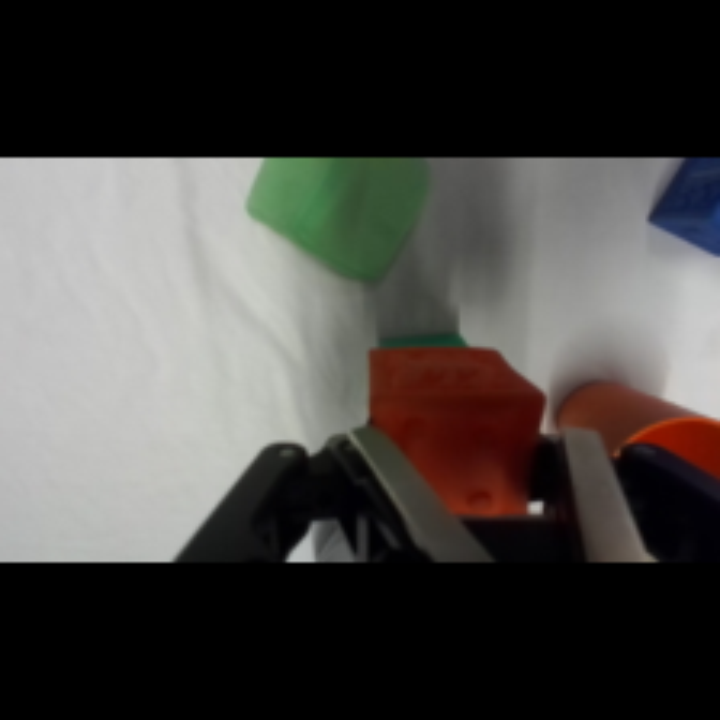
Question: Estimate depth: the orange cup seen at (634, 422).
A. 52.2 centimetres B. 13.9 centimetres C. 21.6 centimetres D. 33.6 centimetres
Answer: C.

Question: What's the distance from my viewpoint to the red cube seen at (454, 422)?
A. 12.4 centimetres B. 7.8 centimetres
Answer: A.

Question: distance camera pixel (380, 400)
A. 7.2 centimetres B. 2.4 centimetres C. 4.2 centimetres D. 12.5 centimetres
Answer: D.

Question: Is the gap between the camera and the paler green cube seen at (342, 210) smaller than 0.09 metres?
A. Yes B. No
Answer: B.

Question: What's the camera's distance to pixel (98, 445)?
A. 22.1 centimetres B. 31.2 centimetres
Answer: B.

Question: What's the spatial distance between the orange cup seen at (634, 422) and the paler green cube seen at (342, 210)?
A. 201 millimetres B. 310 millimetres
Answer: A.

